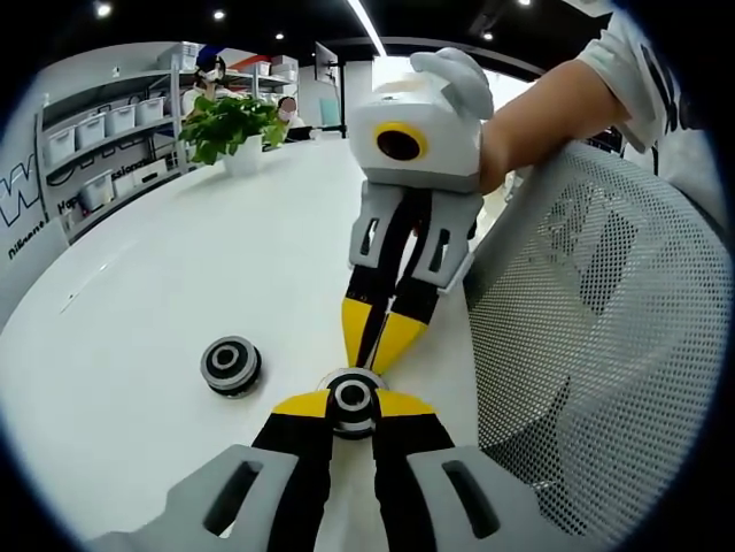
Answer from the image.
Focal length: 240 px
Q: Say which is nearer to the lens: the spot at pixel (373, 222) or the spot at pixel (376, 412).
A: the spot at pixel (376, 412)
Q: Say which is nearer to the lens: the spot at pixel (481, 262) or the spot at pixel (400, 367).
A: the spot at pixel (400, 367)
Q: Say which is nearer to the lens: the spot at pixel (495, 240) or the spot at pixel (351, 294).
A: the spot at pixel (351, 294)
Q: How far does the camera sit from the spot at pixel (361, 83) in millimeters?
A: roughly 3818mm
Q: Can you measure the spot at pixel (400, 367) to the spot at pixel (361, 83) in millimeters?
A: roughly 5505mm
